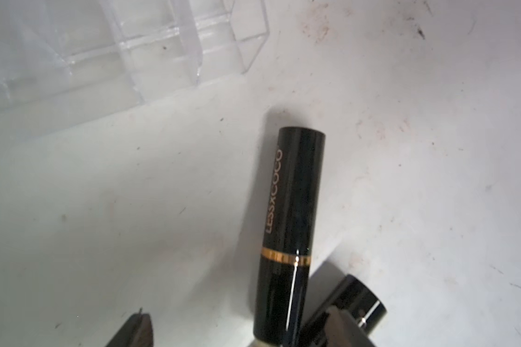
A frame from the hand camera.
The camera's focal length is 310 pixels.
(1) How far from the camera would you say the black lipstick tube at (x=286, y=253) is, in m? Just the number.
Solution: 0.119
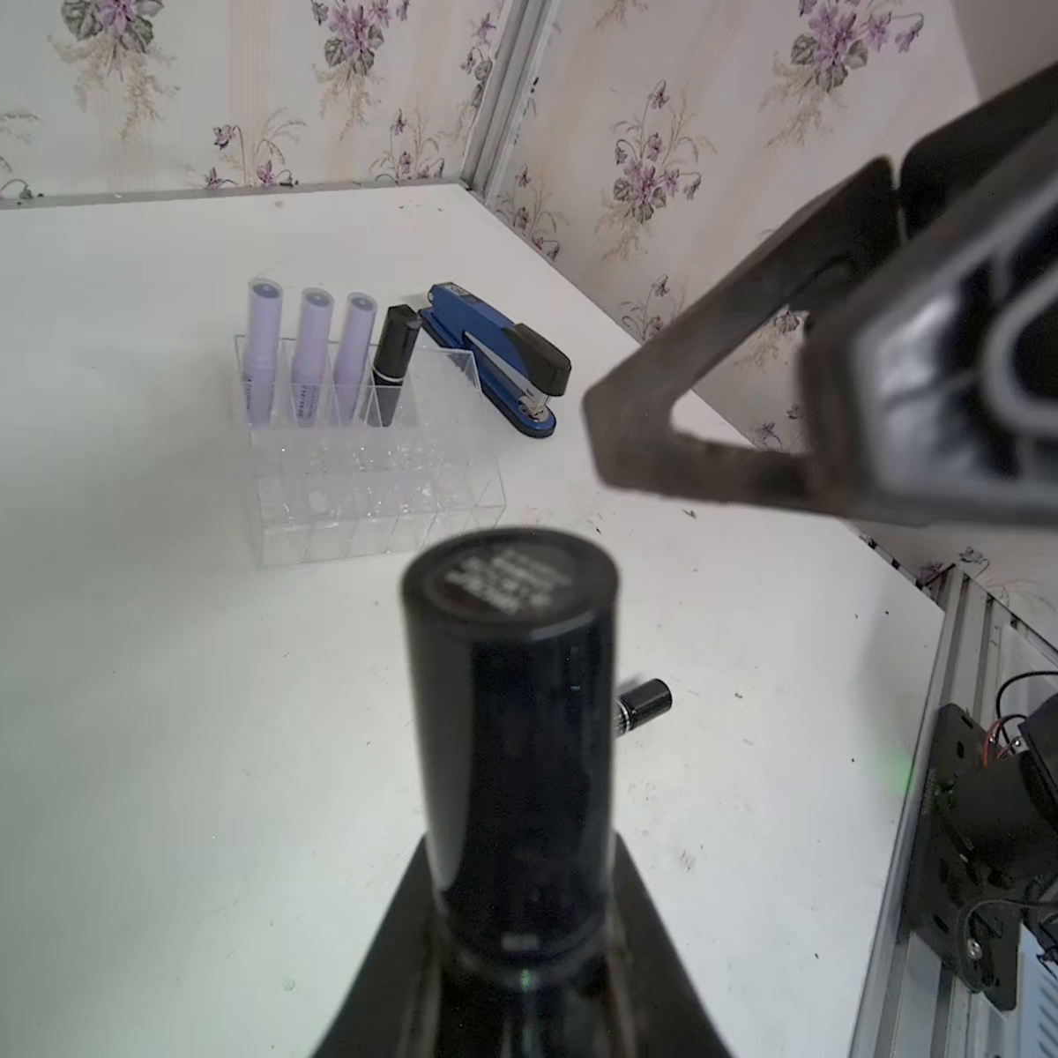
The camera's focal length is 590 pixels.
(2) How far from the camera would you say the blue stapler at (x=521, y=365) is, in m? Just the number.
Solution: 0.473
